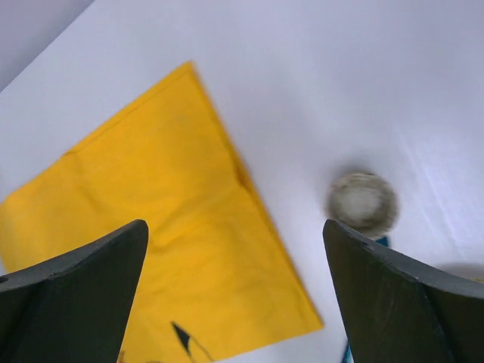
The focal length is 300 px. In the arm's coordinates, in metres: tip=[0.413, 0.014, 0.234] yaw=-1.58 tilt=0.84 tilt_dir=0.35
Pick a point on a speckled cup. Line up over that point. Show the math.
Speckled cup: pixel (379, 219)
Spot straight below the gripper: (304, 184)
Gap right in the image ≈ 0.083 m
Gap up in the image ≈ -0.035 m
Image right, in the arm's axes = (cos(yaw), sin(yaw)) = (cos(-1.58), sin(-1.58)) = (-0.009, -1.000)
Image up, in the arm's axes = (-sin(yaw), cos(yaw)) = (1.000, -0.009)
Move = gap right × image right + gap up × image up = 0.083 × (-0.009, -1.000) + (-0.035) × (1.000, -0.009) = (-0.036, -0.083) m
New position = tip + move = (0.413, 0.014) + (-0.036, -0.083) = (0.377, -0.069) m
Distance to move = √((-0.036)² + (-0.083)²) = 0.090 m
Already lined up (within 0.02 m)? 0.090 ≥ 0.02, so no
